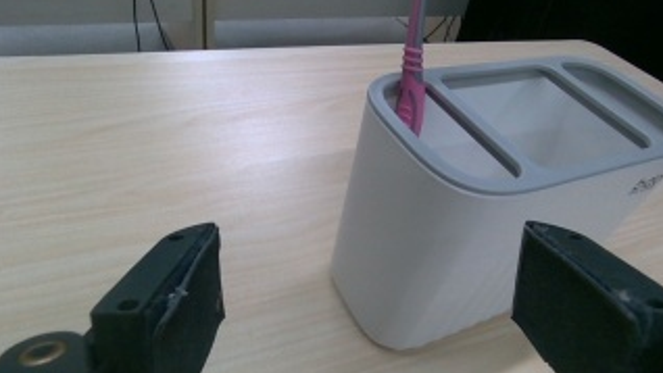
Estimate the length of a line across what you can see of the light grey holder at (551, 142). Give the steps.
Real size ≈ 17.7 cm
Opposite edges: (334, 274), (610, 69)
Apparent size = sqrt((610 - 334)^2 + (274 - 69)^2) = 344 px
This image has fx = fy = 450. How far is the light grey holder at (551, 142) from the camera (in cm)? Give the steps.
Distance = focal length * real size / apparent size = 450 * 17.7 / 344 = 23.2 cm
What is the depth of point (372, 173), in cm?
18.0
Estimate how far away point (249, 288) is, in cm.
23.9
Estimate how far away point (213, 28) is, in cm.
145.9
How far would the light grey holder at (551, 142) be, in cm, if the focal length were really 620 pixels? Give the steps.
Distance = focal length * real size / apparent size = 620 * 17.7 / 344 = 31.9 cm
